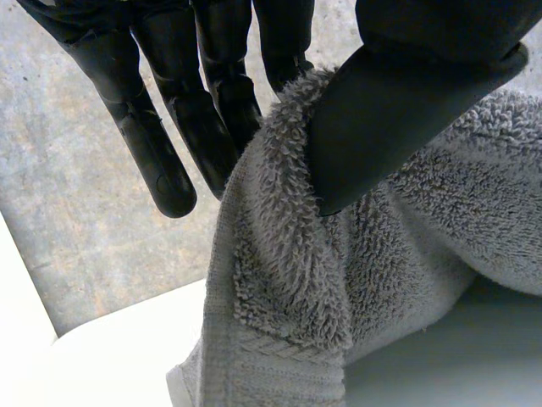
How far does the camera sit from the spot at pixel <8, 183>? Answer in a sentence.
The estimated depth of the spot at pixel <8, 183> from the camera is 60.8 cm.
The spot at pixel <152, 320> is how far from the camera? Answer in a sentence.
The depth at the spot at pixel <152, 320> is 56.6 cm.
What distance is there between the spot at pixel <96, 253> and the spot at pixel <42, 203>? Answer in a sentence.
The Euclidean distance from the spot at pixel <96, 253> to the spot at pixel <42, 203> measures 13.5 cm.
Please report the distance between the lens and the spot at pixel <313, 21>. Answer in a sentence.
In camera coordinates, the spot at pixel <313, 21> has a depth of 70.5 cm.
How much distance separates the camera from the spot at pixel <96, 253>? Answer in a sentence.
The camera is separated from the spot at pixel <96, 253> by 65.3 cm.
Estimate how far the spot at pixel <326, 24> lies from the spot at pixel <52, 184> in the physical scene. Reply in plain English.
Straight-line distance, the spot at pixel <52, 184> to the spot at pixel <326, 24>: 64.4 cm.
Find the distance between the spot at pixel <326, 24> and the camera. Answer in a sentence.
The depth at the spot at pixel <326, 24> is 71.1 cm.
